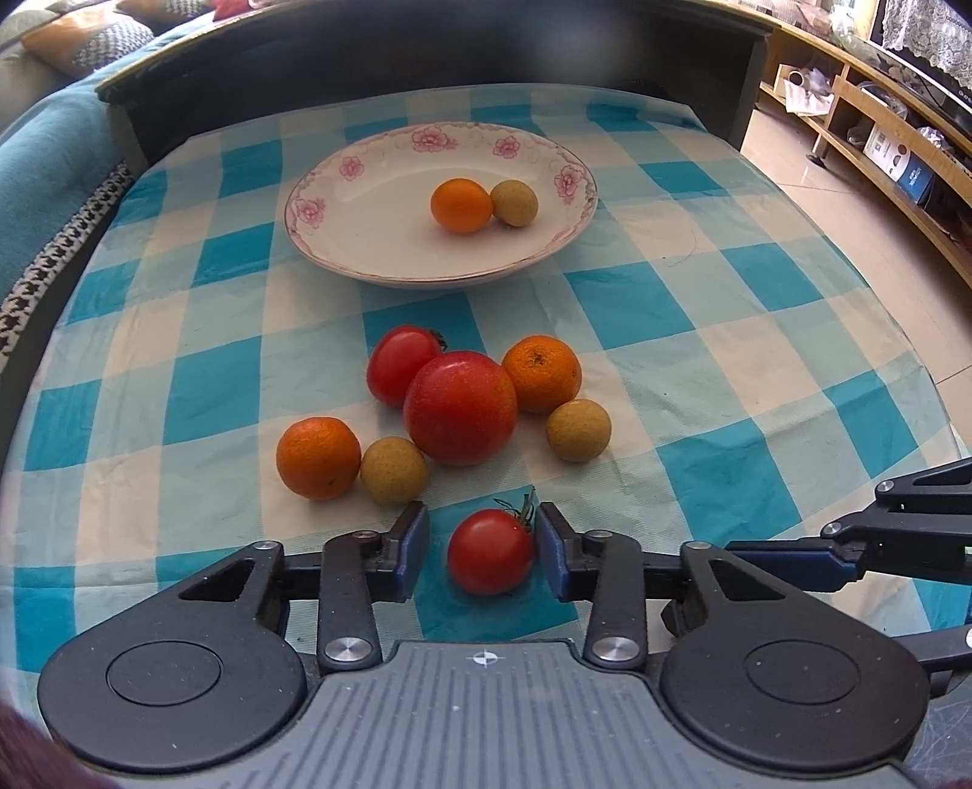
camera depth of the longan (inches): 9.3
gripper opening for the big tomato at (460, 407) (inches): 1.7
the flowered white plate at (341, 243) ↔ the smaller tomato at (401, 363) distance (inches): 4.3
far object the flowered white plate vs the big tomato at (460, 407): flowered white plate
farthest of the small stemmed cherry tomato at (491, 551) and the smaller tomato at (401, 363): smaller tomato
